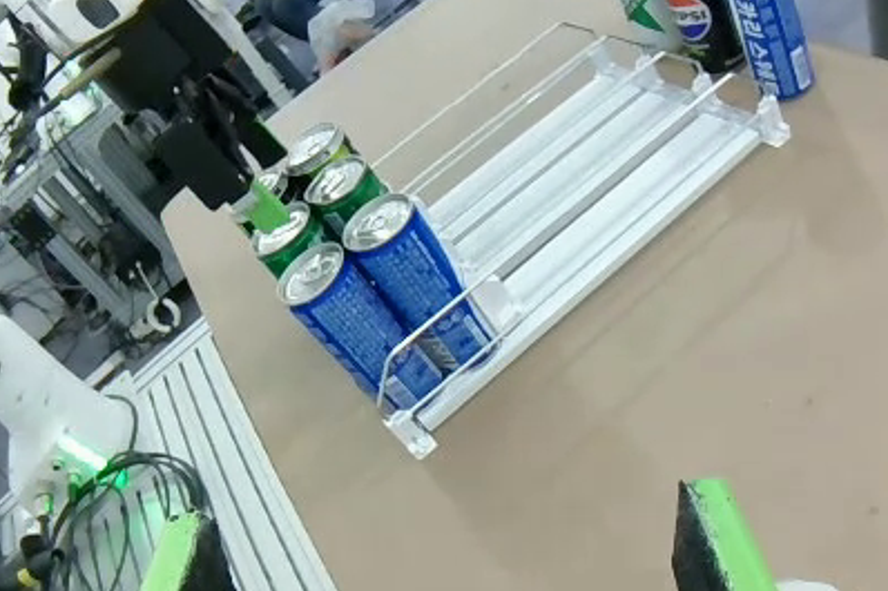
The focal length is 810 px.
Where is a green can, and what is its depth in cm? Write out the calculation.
Position in the image: (344, 183)
Edge pixels: (319, 213), (368, 167)
Apparent size = sqrt((368 - 319)^2 + (213 - 167)^2) = 67 px
Physical size: about 4.8 cm
Distance from the camera = focal length * physical size / apparent size = 810 * 4.8 / 67 = 58.0 cm
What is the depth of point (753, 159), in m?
0.603
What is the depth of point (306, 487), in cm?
58.9
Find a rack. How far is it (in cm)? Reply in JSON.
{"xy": [543, 192], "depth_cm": 68.4}
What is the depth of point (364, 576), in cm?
50.8
